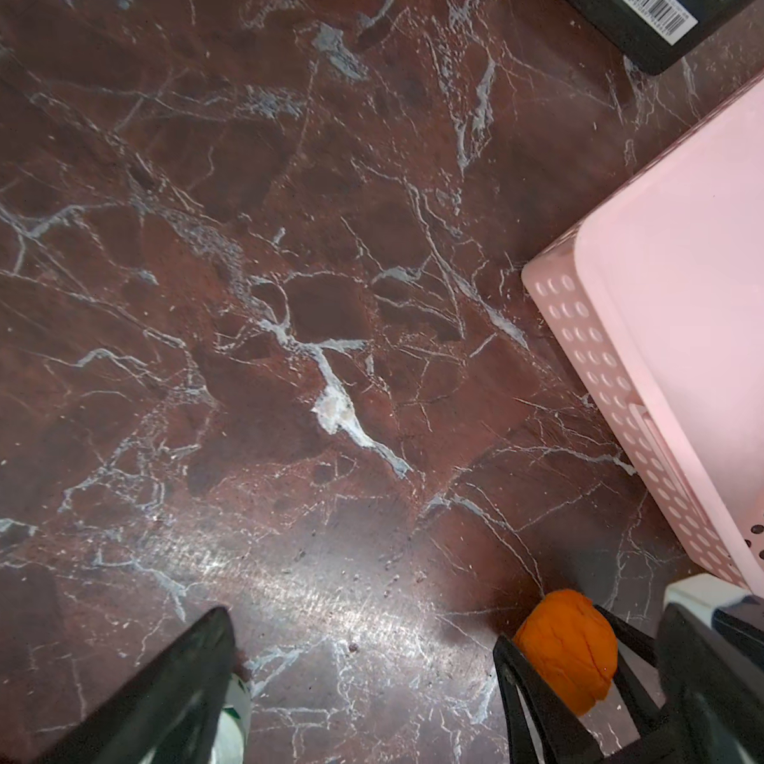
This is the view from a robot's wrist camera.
With respect to the gripper, is the orange at pixel (566, 638) located on the left or on the right?
Answer: right
Question for the scene: gripper goes 4 centimetres ahead in its facing direction — is the orange at pixel (566, 638) still beyond it?
Answer: yes
